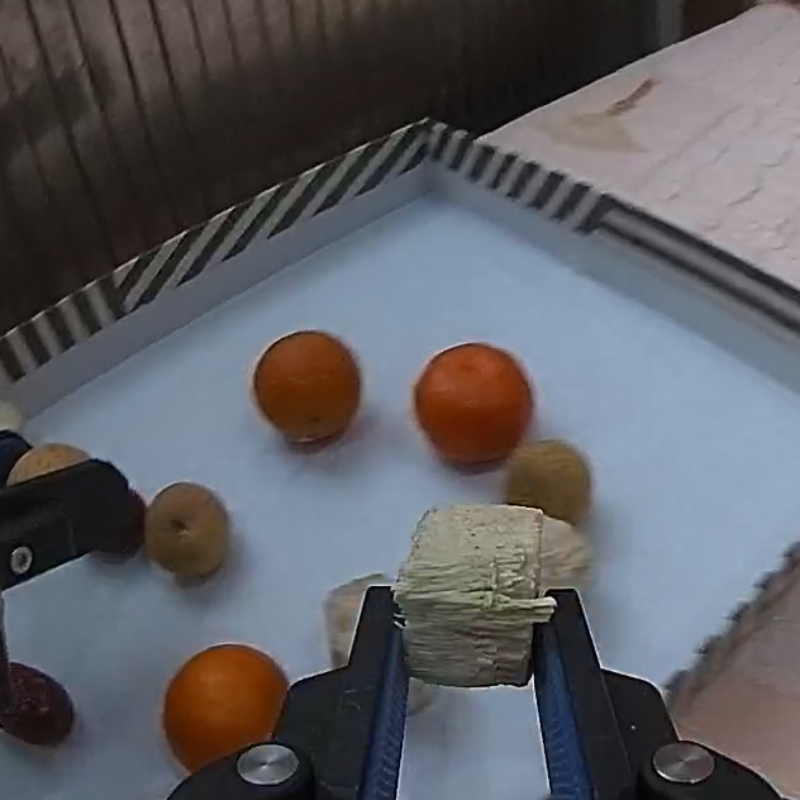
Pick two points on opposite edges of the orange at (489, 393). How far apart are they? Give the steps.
Actual size ~ 3.2 cm
Edge pixels: (425, 434), (524, 372)
Apparent size = sqrt((524 - 425)**2 + (434 - 372)**2) = 117 px
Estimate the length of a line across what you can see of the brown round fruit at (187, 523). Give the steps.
Actual size ~ 2.5 cm
Edge pixels: (187, 482), (187, 577)
Apparent size = 577 - 482 = 95 px
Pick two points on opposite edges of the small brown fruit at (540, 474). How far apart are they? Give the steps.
Actual size ~ 2.2 cm
Edge pixels: (507, 463), (592, 491)
Apparent size = sqrt((592 - 507)**2 + (491 - 463)**2) = 89 px
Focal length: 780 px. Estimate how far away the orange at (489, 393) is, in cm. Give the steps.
Distance = focal length * actual size / apparent size = 780 * 3.2 / 117 = 21.3 cm
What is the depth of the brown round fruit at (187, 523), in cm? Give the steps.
Distance = focal length * actual size / apparent size = 780 * 2.5 / 95 = 20.5 cm
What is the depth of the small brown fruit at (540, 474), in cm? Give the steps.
Distance = focal length * actual size / apparent size = 780 * 2.2 / 89 = 19.3 cm
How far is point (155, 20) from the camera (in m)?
0.357
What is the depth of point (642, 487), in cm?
21.3
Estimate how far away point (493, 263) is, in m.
0.291
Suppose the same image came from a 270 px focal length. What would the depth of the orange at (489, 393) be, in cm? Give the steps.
Distance = focal length * actual size / apparent size = 270 * 3.2 / 117 = 7.4 cm
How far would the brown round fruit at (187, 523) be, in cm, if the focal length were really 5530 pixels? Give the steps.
Distance = focal length * actual size / apparent size = 5530 * 2.5 / 95 = 145.5 cm
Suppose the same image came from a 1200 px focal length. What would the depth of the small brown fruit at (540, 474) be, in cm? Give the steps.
Distance = focal length * actual size / apparent size = 1200 * 2.2 / 89 = 29.7 cm
